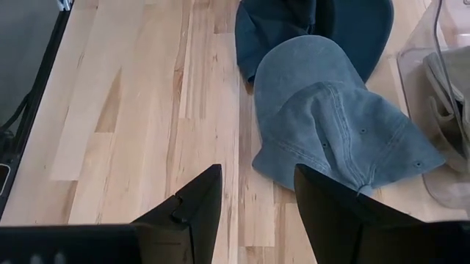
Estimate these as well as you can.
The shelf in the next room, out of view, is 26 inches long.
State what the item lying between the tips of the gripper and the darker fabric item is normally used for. Shading the head from sun
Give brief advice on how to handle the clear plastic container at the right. Avoid knocking or scratching it
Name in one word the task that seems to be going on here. Sorting
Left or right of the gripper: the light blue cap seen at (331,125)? right
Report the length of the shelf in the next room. The shelf in the next room is 26 inches long.
